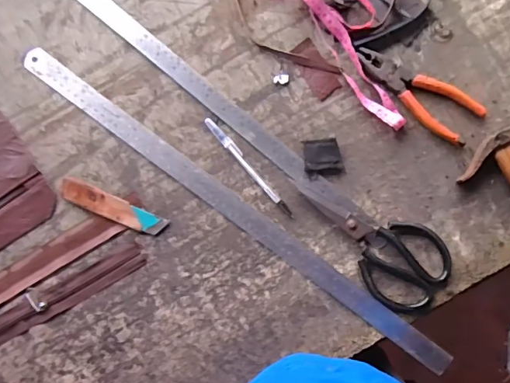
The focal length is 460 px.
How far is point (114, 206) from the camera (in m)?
0.537
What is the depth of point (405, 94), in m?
0.539
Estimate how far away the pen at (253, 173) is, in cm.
54.3
